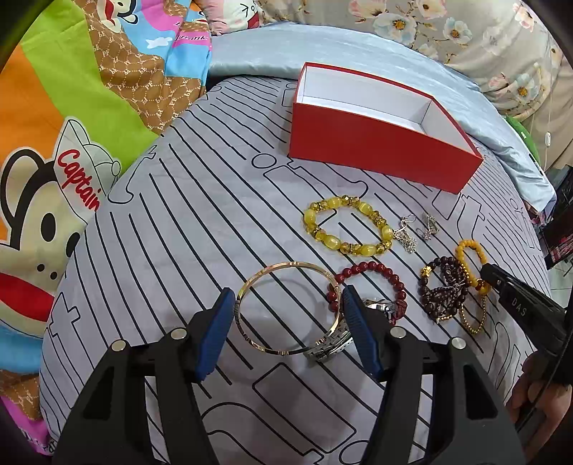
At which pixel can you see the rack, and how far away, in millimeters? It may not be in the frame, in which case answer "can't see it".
can't see it
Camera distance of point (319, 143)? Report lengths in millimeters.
~207 mm
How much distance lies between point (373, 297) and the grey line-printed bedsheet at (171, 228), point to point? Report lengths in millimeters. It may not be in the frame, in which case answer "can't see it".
~177 mm
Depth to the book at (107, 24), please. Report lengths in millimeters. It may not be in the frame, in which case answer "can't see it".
can't see it
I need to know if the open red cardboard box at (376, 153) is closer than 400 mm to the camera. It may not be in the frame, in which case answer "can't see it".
yes
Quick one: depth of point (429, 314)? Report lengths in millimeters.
~148 mm
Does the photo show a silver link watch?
yes
